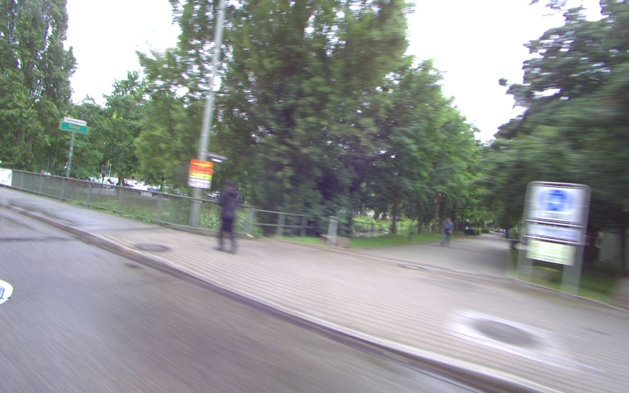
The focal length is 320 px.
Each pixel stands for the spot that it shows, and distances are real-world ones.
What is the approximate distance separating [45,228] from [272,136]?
23.4 feet

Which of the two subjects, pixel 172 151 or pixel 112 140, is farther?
pixel 112 140

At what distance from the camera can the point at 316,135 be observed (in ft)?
39.5

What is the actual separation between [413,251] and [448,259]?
186 cm

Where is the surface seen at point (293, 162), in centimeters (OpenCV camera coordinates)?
(-92, -166, 1302)

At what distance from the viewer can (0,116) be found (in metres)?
28.1

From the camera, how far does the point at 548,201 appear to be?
7.12m

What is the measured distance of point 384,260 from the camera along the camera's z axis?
9737 millimetres

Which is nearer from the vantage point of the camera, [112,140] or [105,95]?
[105,95]

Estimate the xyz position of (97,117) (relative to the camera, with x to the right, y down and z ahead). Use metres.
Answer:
(-24.55, -9.57, 36.37)

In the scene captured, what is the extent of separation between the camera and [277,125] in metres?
12.0

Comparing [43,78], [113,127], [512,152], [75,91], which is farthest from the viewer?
[113,127]

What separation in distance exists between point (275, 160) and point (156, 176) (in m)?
34.2

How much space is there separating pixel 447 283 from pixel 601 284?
7047 millimetres

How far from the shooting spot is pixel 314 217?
47.1ft

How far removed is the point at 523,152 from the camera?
1122 centimetres

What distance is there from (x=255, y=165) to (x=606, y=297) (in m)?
11.9

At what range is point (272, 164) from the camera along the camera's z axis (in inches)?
504

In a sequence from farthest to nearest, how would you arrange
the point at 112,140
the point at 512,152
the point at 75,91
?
1. the point at 112,140
2. the point at 75,91
3. the point at 512,152

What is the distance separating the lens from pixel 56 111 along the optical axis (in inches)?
1200

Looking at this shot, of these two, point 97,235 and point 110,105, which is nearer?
point 97,235

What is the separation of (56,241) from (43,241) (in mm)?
241

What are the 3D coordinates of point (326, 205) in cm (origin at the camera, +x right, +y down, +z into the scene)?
(54, 0, 1695)
